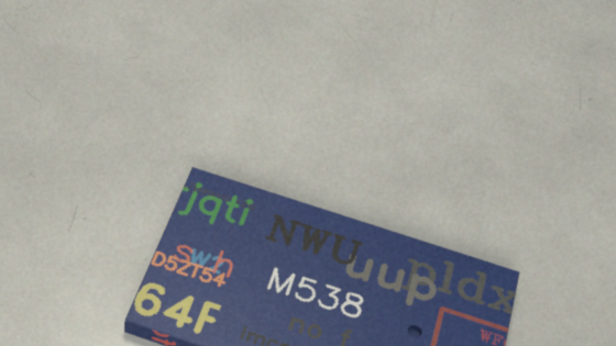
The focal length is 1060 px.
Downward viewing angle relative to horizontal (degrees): 51°
